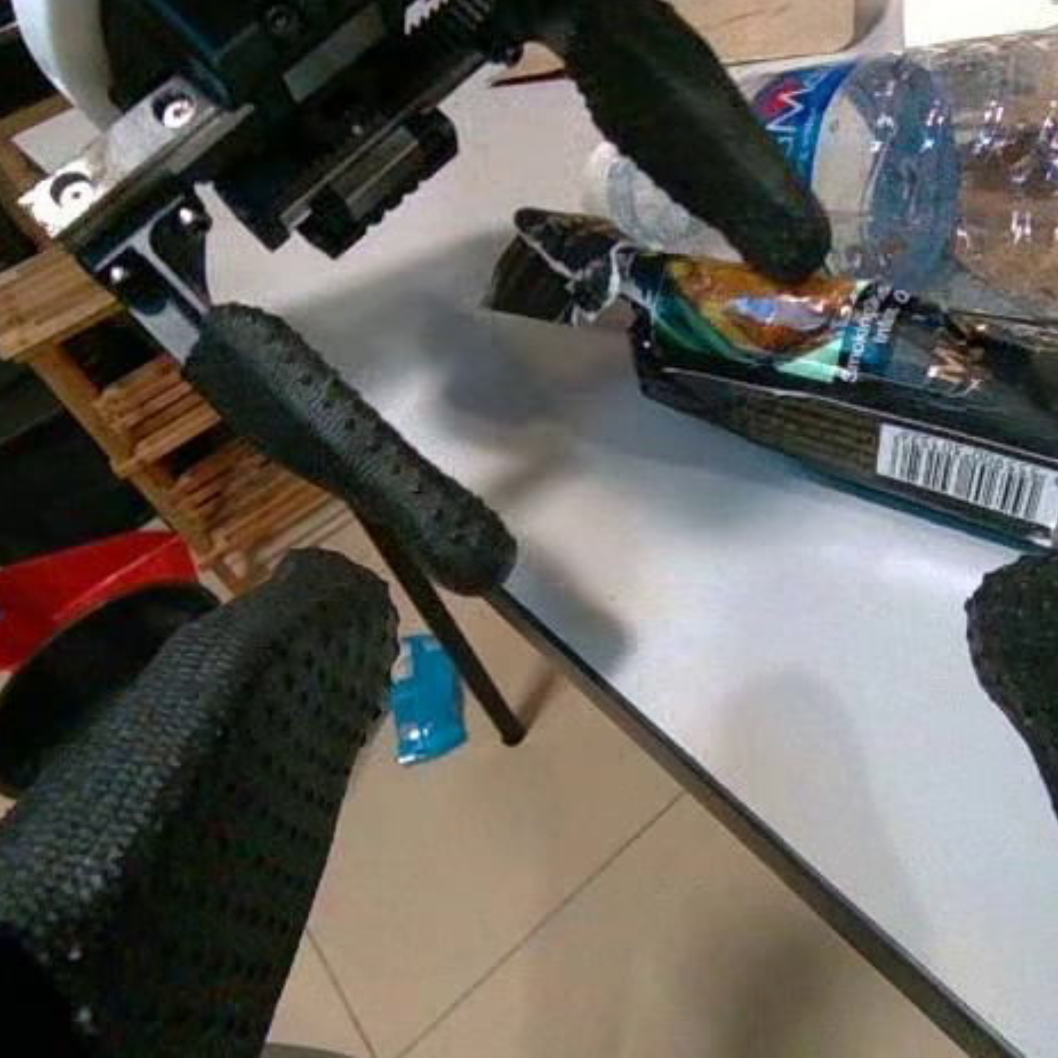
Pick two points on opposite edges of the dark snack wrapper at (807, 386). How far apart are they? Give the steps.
True size ≈ 3.4 cm
Opposite edges: (791, 456), (832, 278)
Apparent size = √((832 − 791)² + (456 − 278)²) = 183 px
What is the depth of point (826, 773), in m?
0.136
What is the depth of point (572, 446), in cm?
20.5
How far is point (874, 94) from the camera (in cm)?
17.0
